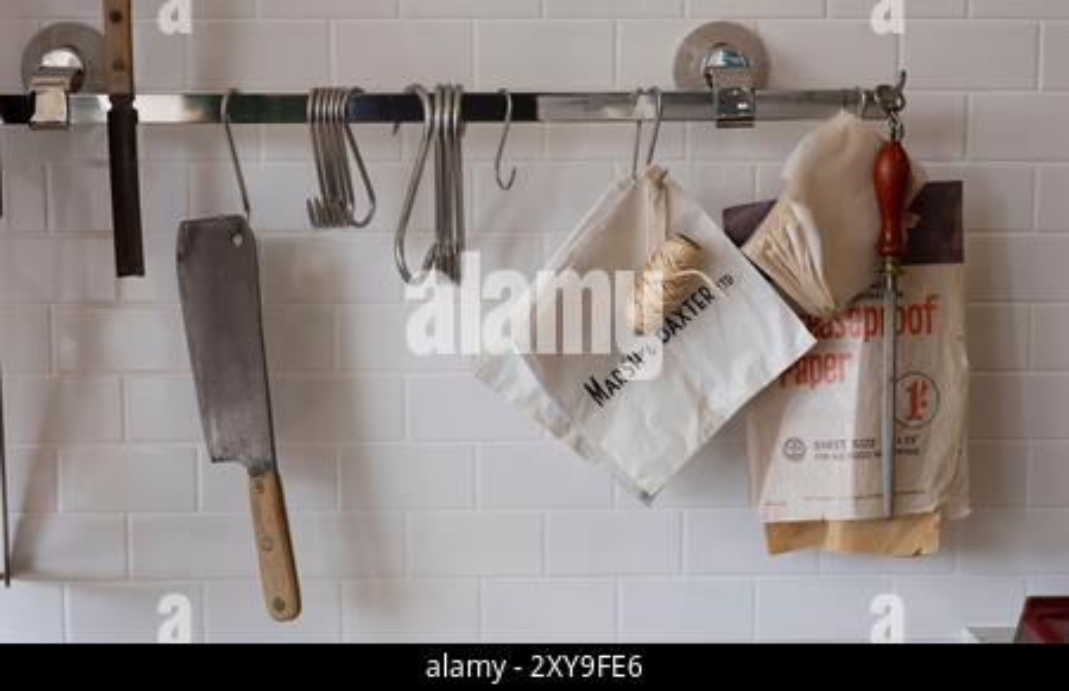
Now find how far the meat cleaver near (236, 383) is from the ball of twine near (666, 283). Measure in m. Answer in JSON. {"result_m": 0.47}
In this picture, how far from the camera is the white canvas bag in m? Answer in JSON. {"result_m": 1.81}
Determine the distance from the white canvas bag near (685, 357) to the metal s-hook near (414, 179). Measure in m. Answer in JSON. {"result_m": 0.35}
Could you estimate how far the cleaver wooden handle near (274, 547) is from the camera in m? Answer in JSON. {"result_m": 1.85}
At what distance from the camera does the metal s-hook near (414, 179) appear in m? Answer in JSON. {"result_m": 1.84}
